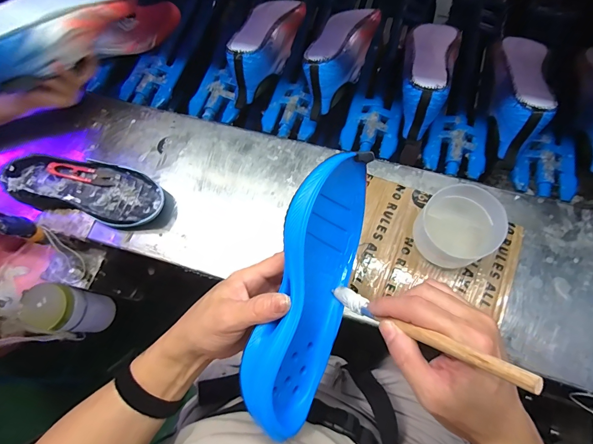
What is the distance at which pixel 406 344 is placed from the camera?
0.252 m

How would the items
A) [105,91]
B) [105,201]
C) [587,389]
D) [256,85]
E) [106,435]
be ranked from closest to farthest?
[106,435] → [587,389] → [105,201] → [256,85] → [105,91]

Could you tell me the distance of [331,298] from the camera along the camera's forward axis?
33.8cm

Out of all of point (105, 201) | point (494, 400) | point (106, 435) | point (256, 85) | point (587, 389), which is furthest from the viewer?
point (256, 85)

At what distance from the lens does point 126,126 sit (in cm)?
57.0

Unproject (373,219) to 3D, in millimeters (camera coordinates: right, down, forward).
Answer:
(109, -4, 470)

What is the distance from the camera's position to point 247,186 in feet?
1.693

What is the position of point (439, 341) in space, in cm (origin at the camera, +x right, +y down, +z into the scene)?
(9.8, 8.2, 23.1)

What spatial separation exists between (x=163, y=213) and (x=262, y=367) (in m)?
0.312

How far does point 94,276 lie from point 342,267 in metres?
0.428

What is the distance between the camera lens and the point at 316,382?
32.3 centimetres

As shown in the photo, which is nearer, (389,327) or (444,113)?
(389,327)

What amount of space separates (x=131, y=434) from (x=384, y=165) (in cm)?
45.1

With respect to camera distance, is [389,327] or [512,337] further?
[512,337]

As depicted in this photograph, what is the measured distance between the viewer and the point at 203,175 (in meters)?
0.530

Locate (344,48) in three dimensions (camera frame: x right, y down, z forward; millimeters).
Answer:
(77, -276, 525)

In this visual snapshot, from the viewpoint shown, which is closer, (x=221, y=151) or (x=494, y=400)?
(x=494, y=400)

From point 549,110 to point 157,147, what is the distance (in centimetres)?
58.7

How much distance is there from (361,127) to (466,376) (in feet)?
1.430

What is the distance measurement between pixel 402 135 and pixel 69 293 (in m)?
0.588

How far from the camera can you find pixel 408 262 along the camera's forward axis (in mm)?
449

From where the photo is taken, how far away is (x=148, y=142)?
0.559 meters

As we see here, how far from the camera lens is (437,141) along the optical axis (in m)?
0.558
